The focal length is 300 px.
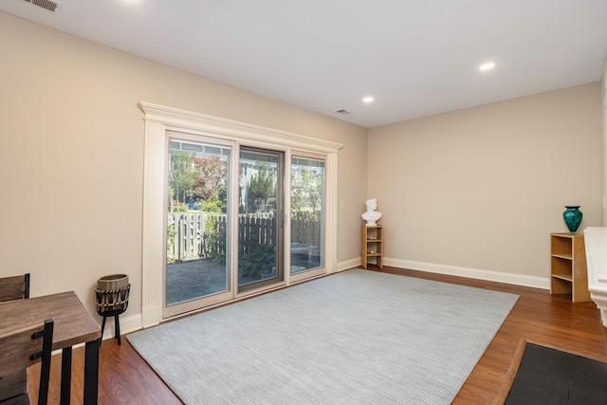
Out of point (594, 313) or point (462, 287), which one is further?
point (462, 287)

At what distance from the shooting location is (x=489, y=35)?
2623 mm

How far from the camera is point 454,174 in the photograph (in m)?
4.96

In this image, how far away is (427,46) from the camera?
2.80 m

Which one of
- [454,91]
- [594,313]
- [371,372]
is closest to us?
[371,372]

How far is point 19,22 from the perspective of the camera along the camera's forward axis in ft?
7.74

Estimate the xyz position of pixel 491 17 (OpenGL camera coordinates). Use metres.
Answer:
(1.50, 1.48, -2.37)

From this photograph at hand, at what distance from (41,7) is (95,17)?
1.10 ft

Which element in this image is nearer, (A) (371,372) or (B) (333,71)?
(A) (371,372)

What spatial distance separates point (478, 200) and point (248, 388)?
4.35 m

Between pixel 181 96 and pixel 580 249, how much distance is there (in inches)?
196

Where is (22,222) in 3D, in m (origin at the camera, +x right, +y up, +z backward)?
(-2.23, -0.16, -2.36)

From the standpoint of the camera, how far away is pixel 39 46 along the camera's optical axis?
245cm

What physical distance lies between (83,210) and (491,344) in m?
3.76

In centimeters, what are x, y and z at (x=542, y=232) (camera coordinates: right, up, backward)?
(335, -43, -416)

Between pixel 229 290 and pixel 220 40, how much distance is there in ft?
9.22

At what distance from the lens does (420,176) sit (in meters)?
5.36

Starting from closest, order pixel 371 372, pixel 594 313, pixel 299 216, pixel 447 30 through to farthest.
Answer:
pixel 371 372 → pixel 447 30 → pixel 594 313 → pixel 299 216

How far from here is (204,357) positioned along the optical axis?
2365 millimetres

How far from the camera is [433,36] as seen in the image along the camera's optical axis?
2.64 meters

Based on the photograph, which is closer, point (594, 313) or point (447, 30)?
point (447, 30)

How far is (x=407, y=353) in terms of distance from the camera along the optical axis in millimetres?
2414

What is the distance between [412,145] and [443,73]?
211 cm
